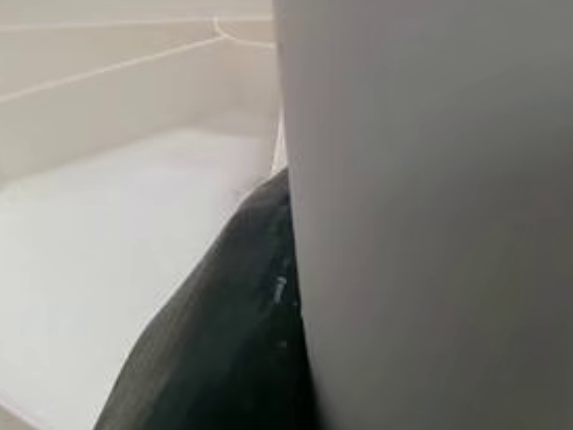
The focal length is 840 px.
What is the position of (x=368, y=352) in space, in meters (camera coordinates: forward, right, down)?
(0.059, 0.006, 0.009)

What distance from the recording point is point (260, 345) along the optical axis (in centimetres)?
6.2

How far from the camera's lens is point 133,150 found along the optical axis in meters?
0.29

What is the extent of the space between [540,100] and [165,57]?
262mm

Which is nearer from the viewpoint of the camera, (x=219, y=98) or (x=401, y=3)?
(x=401, y=3)

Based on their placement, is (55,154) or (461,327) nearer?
(461,327)

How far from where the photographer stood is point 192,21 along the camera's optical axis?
322 mm

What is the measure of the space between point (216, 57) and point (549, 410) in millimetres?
258

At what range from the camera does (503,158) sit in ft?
0.17

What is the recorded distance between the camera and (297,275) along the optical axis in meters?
0.07

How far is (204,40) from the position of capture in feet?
1.02

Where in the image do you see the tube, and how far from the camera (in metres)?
(565, 57), 0.049 metres

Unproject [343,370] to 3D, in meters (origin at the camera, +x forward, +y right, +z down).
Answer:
(0.061, 0.004, 0.011)

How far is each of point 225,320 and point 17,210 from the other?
22.1 centimetres

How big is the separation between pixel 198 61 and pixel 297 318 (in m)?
0.25

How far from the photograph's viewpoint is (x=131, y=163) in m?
0.28

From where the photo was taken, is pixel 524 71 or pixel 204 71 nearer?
pixel 524 71

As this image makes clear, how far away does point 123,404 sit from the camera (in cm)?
6.2
